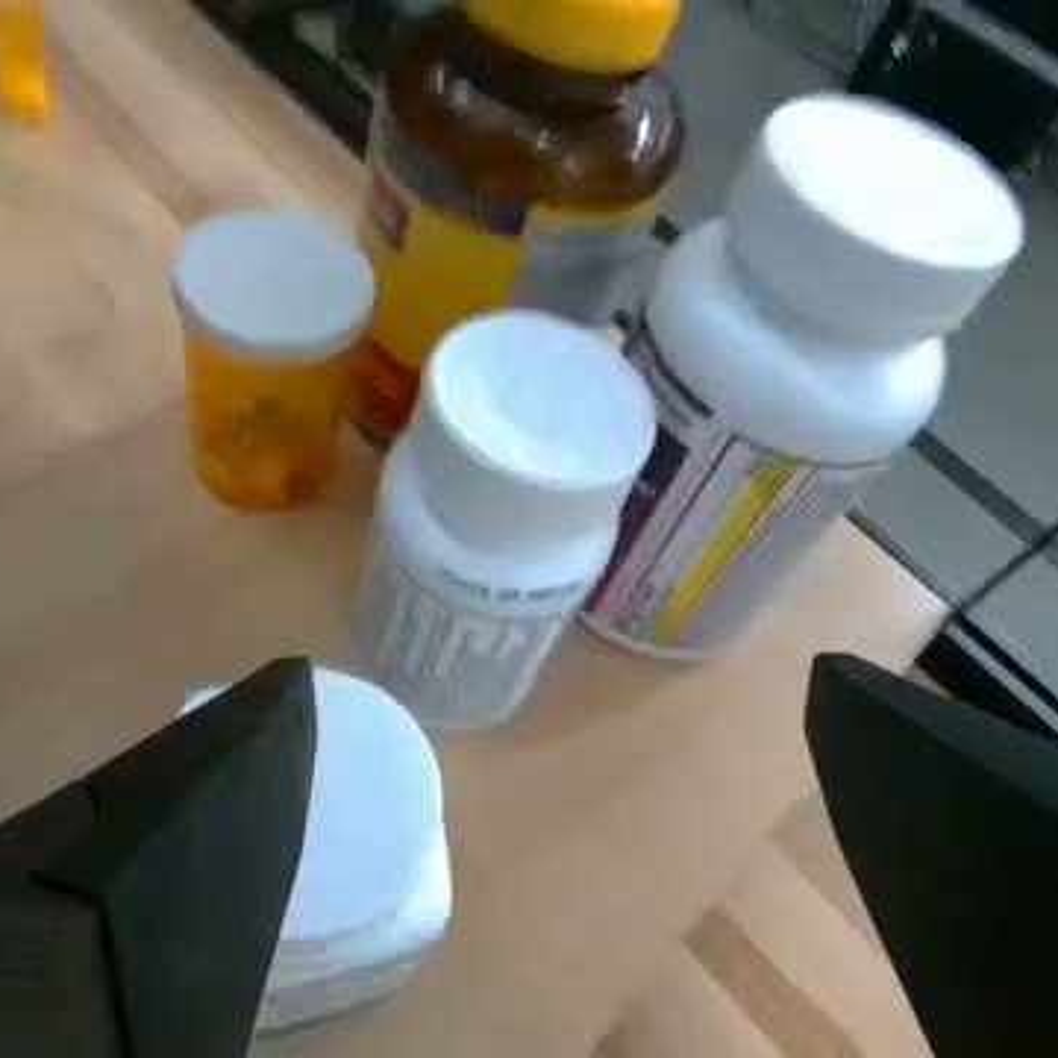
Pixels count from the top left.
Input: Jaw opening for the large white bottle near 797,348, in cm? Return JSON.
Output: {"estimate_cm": 5.8}
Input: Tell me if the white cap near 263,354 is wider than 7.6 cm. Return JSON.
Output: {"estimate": false}
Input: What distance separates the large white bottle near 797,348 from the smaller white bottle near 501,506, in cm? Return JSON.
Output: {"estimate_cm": 6.5}
